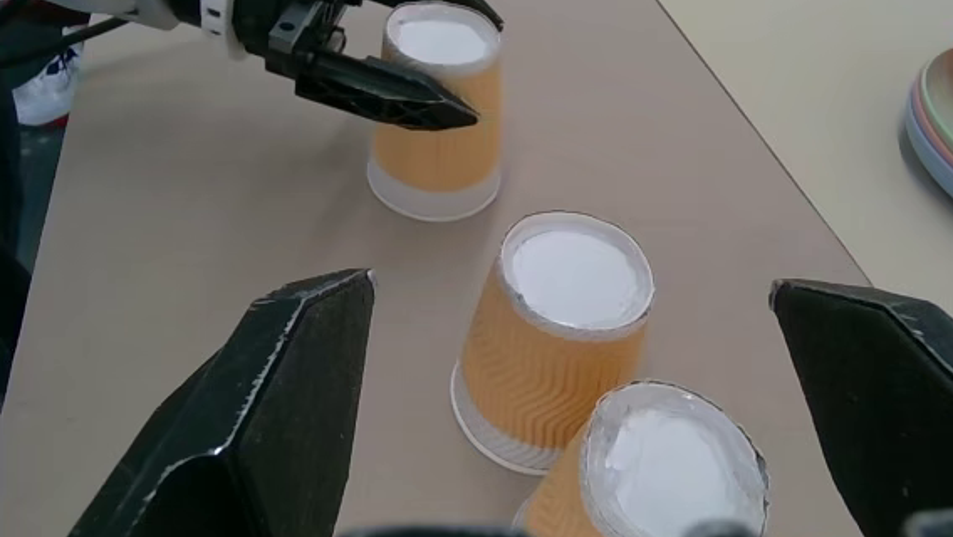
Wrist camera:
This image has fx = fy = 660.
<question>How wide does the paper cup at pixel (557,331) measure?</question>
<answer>~6.3 centimeters.</answer>
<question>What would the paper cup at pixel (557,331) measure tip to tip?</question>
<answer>~10.0 centimeters.</answer>
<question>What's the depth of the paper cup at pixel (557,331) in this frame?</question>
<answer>~21.7 centimeters.</answer>
